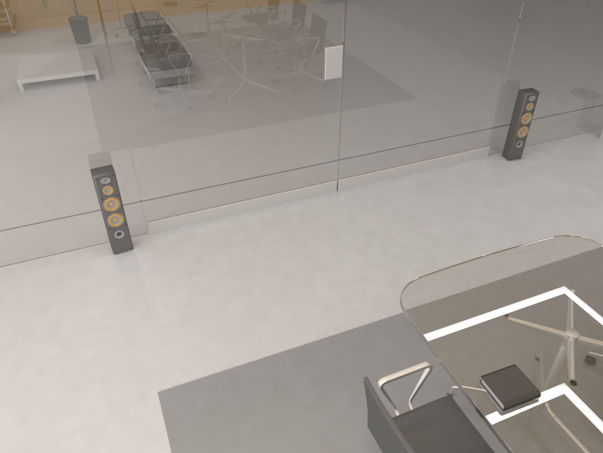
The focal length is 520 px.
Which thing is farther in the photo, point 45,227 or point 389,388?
point 45,227

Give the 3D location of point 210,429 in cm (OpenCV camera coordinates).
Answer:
(-49, 110, 284)

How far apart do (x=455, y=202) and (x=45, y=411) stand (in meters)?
3.52

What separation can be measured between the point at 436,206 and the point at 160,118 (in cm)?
243

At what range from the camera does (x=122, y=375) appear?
3135mm

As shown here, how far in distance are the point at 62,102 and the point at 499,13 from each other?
11.6 feet

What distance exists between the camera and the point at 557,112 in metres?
5.41

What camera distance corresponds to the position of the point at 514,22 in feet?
14.9

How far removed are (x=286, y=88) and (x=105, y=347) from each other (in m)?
2.27

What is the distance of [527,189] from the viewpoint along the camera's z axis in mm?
4833

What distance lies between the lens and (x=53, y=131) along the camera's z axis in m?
3.55

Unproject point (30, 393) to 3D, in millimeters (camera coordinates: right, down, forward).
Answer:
(-1573, 969, 3030)

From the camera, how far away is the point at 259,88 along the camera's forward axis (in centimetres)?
395

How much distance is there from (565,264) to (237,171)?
2517mm

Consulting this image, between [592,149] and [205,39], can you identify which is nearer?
[205,39]

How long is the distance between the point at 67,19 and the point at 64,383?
220 centimetres

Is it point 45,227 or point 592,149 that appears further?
point 592,149

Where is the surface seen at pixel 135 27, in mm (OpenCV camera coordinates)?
(-1074, -1287, 3382)

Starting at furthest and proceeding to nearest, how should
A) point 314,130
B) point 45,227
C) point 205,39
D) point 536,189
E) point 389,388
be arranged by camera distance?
point 536,189
point 314,130
point 45,227
point 205,39
point 389,388

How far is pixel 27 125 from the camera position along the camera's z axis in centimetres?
346

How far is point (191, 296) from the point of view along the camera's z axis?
3.68 m

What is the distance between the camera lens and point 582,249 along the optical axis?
9.67 ft

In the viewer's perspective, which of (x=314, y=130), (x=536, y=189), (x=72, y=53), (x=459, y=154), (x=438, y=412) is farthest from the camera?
(x=459, y=154)
